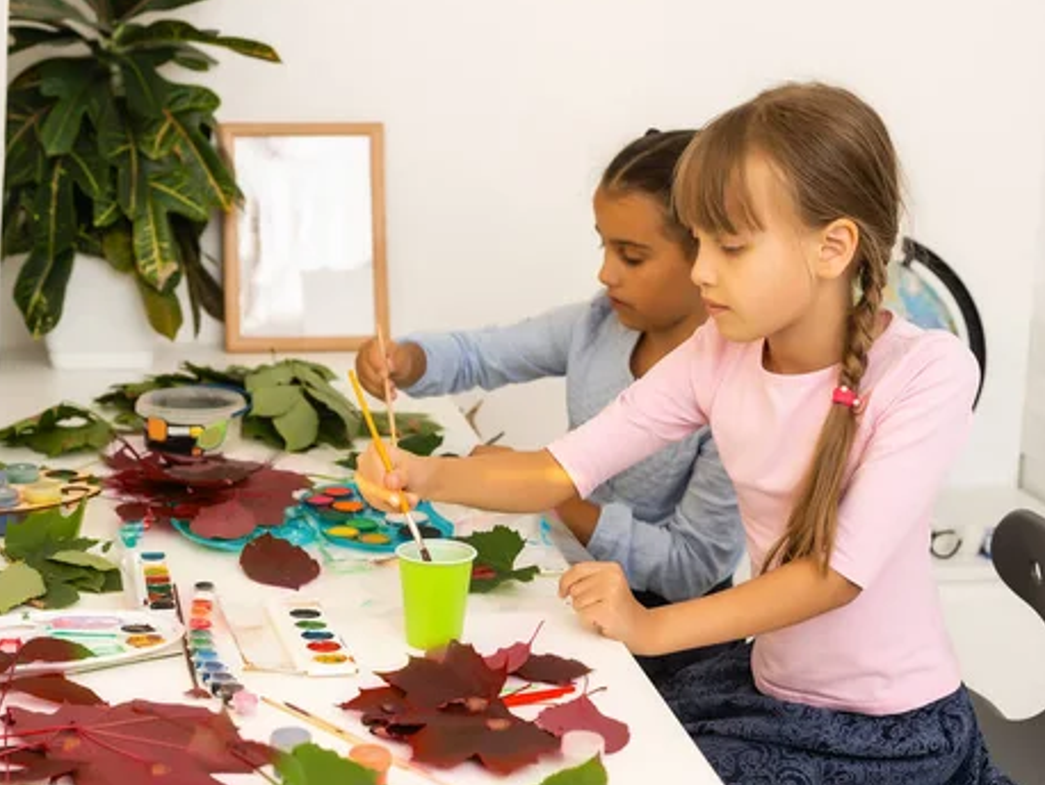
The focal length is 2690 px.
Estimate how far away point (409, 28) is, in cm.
366.9
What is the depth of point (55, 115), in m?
3.40
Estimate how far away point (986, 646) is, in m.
3.64
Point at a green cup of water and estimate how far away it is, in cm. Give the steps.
Pixel: (434, 592)
Opposite edges: (430, 649), (441, 539)
Size in pixels = √((441 − 430)² + (649 − 539)²) = 111 px
True size ≈ 9.4 cm
Depth = focal length × true size ÷ size in pixels = 2690 × 9.4 ÷ 111 = 227.8 cm
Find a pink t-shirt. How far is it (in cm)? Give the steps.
Pixel: (870, 510)
Opposite edges: (701, 327), (957, 683)
Size in pixels = √((957 − 701)² + (683 − 327)²) = 438 px
True size ≈ 40.9 cm
Depth = focal length × true size ÷ size in pixels = 2690 × 40.9 ÷ 438 = 251.2 cm
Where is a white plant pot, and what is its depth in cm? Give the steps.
Pixel: (101, 322)
Opposite edges: (80, 254), (115, 368)
Size in pixels = √((115 − 80)² + (368 − 254)²) = 119 px
True size ≈ 15.6 cm
Depth = focal length × true size ÷ size in pixels = 2690 × 15.6 ÷ 119 = 352.6 cm
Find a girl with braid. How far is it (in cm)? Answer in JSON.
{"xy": [804, 496], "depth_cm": 245.4}
